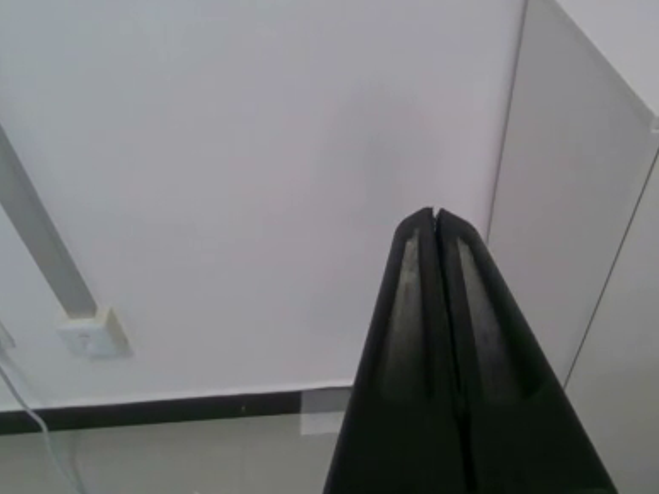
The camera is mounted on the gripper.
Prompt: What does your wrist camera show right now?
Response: It shows my closed black gripper fingers in front of a plain white wall, with a white panelled surface on the right.

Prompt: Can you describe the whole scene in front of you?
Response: My dark gripper fingers point toward a white wall with a black baseboard above a pale, shiny floor. On the left, a grey strip runs down the wall to a small white box, and a white cable trails to the floor. On the right is a white structure with flat panels.

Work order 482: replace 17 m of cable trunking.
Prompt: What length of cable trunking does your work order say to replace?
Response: 17 m

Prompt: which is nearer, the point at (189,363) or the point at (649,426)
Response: the point at (649,426)

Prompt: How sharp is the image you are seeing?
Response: Slightly soft and blurry

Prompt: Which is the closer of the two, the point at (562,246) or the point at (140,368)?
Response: the point at (562,246)

